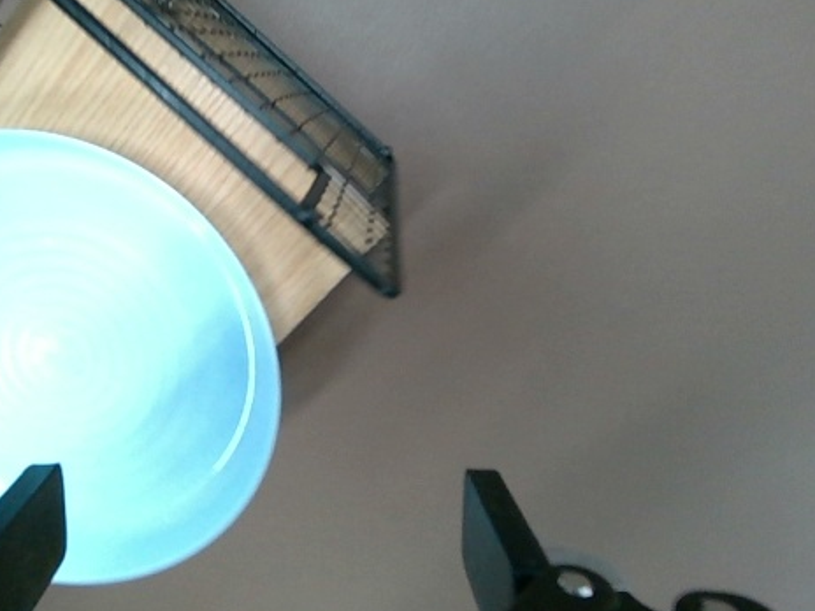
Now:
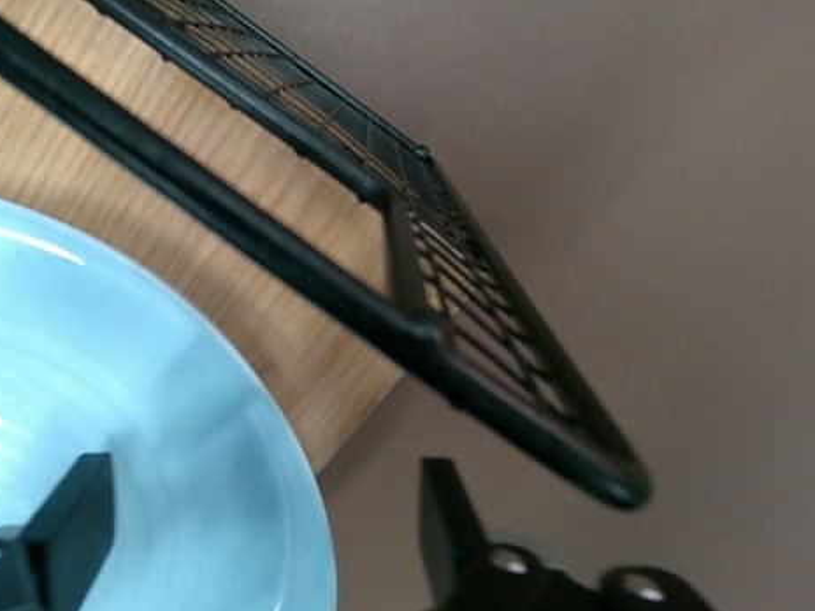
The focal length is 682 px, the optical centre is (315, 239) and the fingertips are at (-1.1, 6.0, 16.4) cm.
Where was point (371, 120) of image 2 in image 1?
[348, 123]
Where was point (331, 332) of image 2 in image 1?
[298, 249]
